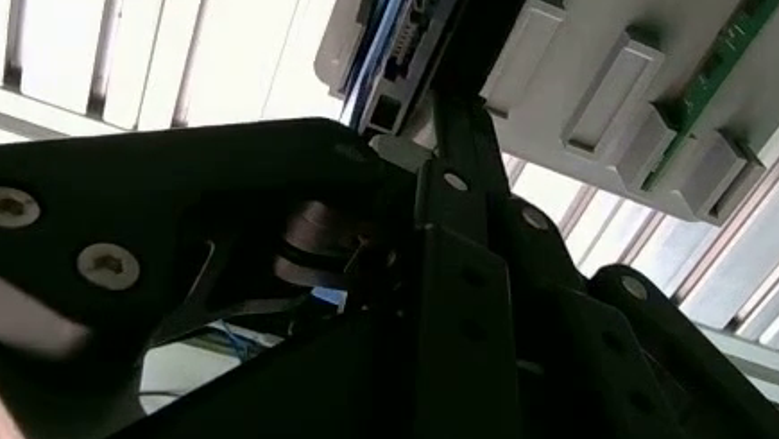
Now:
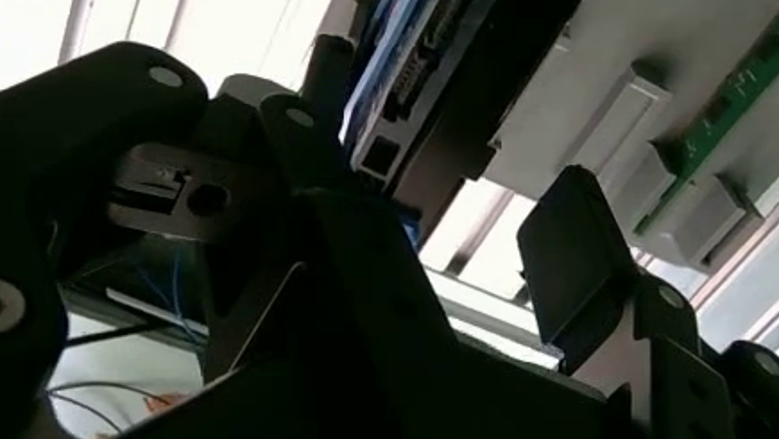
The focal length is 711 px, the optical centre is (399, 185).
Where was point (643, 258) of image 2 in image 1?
[656, 217]
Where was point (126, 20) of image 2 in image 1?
[152, 27]
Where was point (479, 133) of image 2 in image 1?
[470, 85]
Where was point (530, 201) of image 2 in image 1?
[543, 169]
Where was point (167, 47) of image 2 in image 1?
[192, 50]
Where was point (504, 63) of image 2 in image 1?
[485, 20]
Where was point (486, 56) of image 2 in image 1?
[468, 15]
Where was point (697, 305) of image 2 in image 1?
[712, 259]
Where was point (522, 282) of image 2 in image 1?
hidden
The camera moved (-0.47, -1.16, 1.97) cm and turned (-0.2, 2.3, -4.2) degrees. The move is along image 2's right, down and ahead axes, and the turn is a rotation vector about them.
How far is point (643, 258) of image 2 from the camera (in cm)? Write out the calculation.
In image 1: (656, 217)
Lens distortion: small
Corrected for the turn = (656, 217) rotated by (0.2, -2.3, 4.2) degrees = (621, 232)
Parallax in y = 232 - 258 = -26 px
Pixels from centre = 232 - 185 = 47 px
Depth = (focal length · move down - pixels from centre · move ahead) / parallax = (711 · (-1.16) - 47 · 1.97) / (-26) = (-824.76 - 92.59) / (-26) = -917.35 / (-26) = 35.3 cm
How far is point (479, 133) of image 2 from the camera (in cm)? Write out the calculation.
In image 1: (470, 85)
Lens distortion: small
Corrected for the turn = (470, 85) rotated by (0.2, -2.3, 4.2) degrees = (449, 87)
Parallax in y = 87 - 133 = -46 px
Pixels from centre = 87 - 185 = -98 px
Depth = (focal length · move down - pixels from centre · move ahead) / parallax = (711 · (-1.16) - (-98) · 1.97) / (-46) = (-824.76 - (-193.06)) / (-46) = -631.7 / (-46) = 13.7 cm
